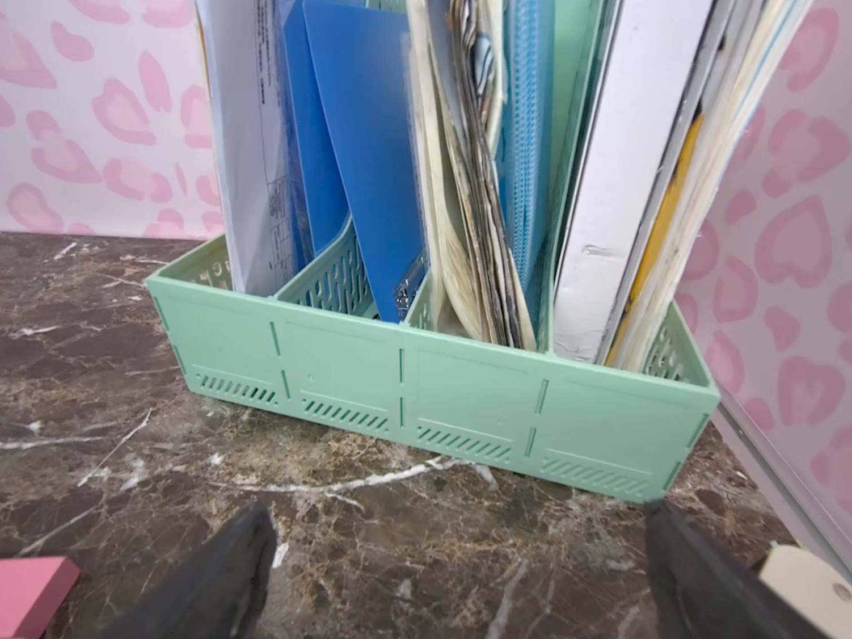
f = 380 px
Fingertips to the green file organizer located at [446, 387], what's the distance? Answer in a sentence. -> I'd put it at 12.6 cm.
